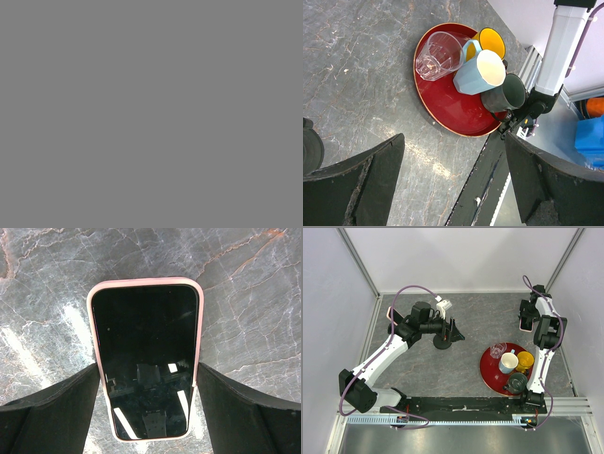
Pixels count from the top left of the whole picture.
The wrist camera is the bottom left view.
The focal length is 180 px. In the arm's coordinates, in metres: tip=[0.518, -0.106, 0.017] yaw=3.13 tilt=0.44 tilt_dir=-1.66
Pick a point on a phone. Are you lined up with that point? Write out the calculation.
Phone: pixel (146, 346)
Where the gripper would land: (147, 366)
Gap right in the image ~ 0.000 m
Gap up in the image ~ 0.022 m
Image right, in the arm's axes = (cos(yaw), sin(yaw)) = (cos(3.13), sin(3.13)) = (-1.000, 0.012)
Image up, in the arm's axes = (-sin(yaw), cos(yaw)) = (-0.012, -1.000)
Move = gap right * image right + gap up * image up = 0.000 * (-1.000, 0.012) + 0.022 * (-0.012, -1.000) = (0.000, -0.022) m
Goal = tip + move = (0.518, -0.106) + (0.000, -0.022) = (0.518, -0.128) m
Distance to move = sqrt(0.000**2 + (-0.022)**2) = 0.022 m
Lined up (within 0.02 m)? 0.022 >= 0.02, so no
